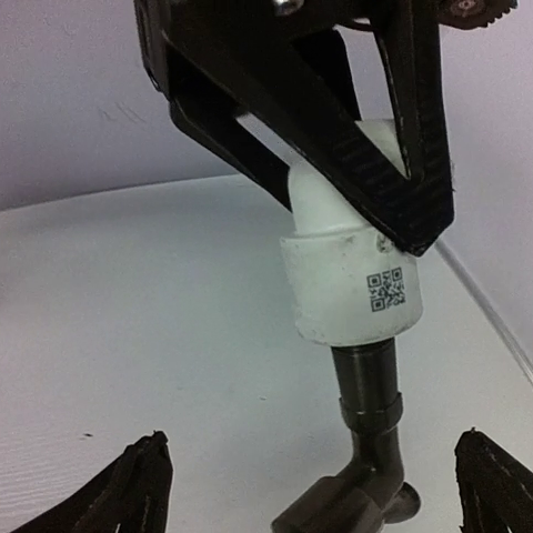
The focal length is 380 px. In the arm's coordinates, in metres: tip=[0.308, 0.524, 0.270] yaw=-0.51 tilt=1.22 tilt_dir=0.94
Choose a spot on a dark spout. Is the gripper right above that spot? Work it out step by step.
Dark spout: at (369, 494)
Where the gripper would land: (222, 520)
Offset right in the image: about 0.019 m
Offset up in the image: about -0.009 m, ignoring height (the point only appears above the landing spot because of the viewpoint)
Image right, in the arm's axes = (cos(yaw), sin(yaw)) = (cos(-0.51), sin(-0.51)) = (0.873, -0.488)
Image up, in the arm's axes = (-sin(yaw), cos(yaw)) = (0.488, 0.873)
Move = offset right * image right + offset up * image up = 0.019 * (0.873, -0.488) + (-0.009) * (0.488, 0.873) = (0.012, -0.017) m
Goal = tip + move = (0.308, 0.524) + (0.012, -0.017) = (0.320, 0.507) m
Length of the move = sqrt(0.012^2 + (-0.017)^2) = 0.021 m
Lined up (within 0.02 m)? 0.021 >= 0.02, so no
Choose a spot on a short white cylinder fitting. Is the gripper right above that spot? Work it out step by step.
Short white cylinder fitting: at (354, 283)
Where the gripper would land: (222, 520)
Offset right in the image: about -0.003 m
Offset up in the image: about 0.030 m
Image right, in the arm's axes = (cos(yaw), sin(yaw)) = (cos(-0.51), sin(-0.51)) = (0.873, -0.488)
Image up, in the arm's axes = (-sin(yaw), cos(yaw)) = (0.488, 0.873)
Move = offset right * image right + offset up * image up = -0.003 * (0.873, -0.488) + 0.030 * (0.488, 0.873) = (0.012, 0.028) m
Goal = tip + move = (0.308, 0.524) + (0.012, 0.028) = (0.320, 0.552) m
Length of the move = sqrt(0.012^2 + 0.028^2) = 0.030 m
Lined up (within 0.02 m)? 0.030 >= 0.02, so no
